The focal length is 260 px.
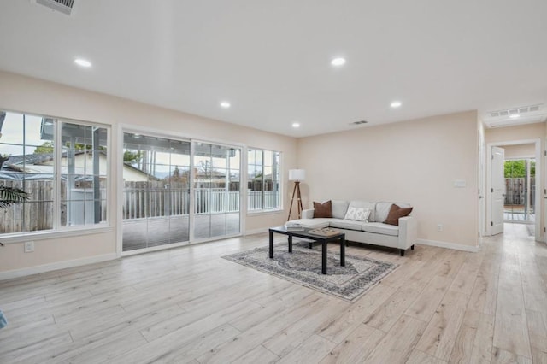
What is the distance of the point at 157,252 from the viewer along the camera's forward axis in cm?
434

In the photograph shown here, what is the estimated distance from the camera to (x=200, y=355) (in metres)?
1.77

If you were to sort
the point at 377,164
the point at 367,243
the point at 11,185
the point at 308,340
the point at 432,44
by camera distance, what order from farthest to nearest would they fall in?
the point at 377,164, the point at 367,243, the point at 11,185, the point at 432,44, the point at 308,340

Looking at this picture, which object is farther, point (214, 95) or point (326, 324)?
point (214, 95)

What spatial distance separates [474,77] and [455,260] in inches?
105

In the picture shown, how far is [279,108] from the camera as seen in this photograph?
4.50 meters

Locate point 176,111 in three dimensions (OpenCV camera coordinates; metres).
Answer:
(-1.79, -1.30, 4.70)

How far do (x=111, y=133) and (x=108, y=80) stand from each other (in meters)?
0.89

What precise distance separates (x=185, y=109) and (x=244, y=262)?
2.90m

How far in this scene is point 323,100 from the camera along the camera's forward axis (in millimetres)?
4086

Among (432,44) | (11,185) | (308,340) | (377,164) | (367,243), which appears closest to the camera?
(308,340)

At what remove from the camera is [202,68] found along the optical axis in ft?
9.93

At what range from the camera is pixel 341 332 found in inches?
80.6

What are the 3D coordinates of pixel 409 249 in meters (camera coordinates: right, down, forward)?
(2.44, 1.21, 4.56)

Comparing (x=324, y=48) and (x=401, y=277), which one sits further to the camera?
(x=401, y=277)

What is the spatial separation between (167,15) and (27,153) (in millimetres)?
2814

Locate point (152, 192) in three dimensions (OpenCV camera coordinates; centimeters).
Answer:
(-212, 19, 448)

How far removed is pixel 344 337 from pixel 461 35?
277 centimetres

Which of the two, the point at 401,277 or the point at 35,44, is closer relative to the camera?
the point at 35,44

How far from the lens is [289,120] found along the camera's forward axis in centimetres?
530

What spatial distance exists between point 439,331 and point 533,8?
2604 millimetres

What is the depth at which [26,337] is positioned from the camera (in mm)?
1972

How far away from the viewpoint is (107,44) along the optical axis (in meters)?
2.51
